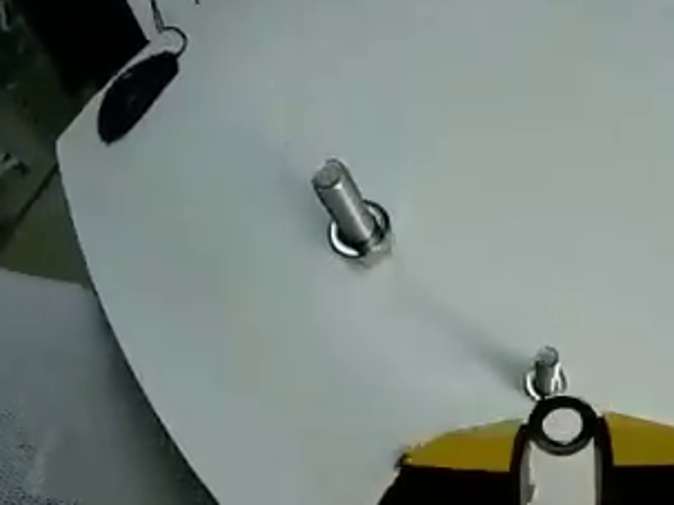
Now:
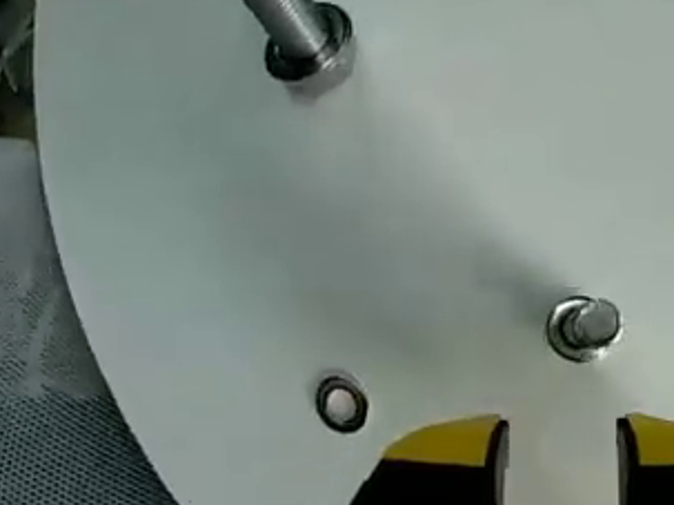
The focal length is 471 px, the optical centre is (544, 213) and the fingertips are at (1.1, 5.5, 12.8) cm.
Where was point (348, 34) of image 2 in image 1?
[387, 224]
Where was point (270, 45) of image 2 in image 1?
[331, 228]
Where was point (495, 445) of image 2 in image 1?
[520, 450]
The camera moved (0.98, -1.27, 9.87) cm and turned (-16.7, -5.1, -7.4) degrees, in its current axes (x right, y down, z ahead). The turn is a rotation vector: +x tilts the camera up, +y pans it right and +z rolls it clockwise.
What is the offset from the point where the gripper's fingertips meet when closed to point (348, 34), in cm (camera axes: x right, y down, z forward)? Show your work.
Same point in image 1: (387, 224)
Lens distortion: too large to triangulate
Estimated depth ≈ 15.2 cm
Right of the camera ≈ -7.2 cm
Down from the camera ≈ -6.5 cm
From the fingertips = (right, down, depth) - fingertips = (-7.2, -6.5, 15.2) - (1.1, 5.5, 12.8) = (-8.3, -12.0, 2.4) cm
Between the fingers? no
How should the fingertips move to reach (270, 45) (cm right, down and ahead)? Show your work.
Same point in image 1: (331, 228)
Lens distortion: too large to triangulate
Estimated depth ≈ 14.9 cm
Right of the camera ≈ -10.5 cm
Down from the camera ≈ -6.4 cm
From the fingertips = (right, down, depth) - fingertips = (-10.5, -6.4, 14.9) - (1.1, 5.5, 12.8) = (-11.6, -11.9, 2.1) cm
Between the fingers? no
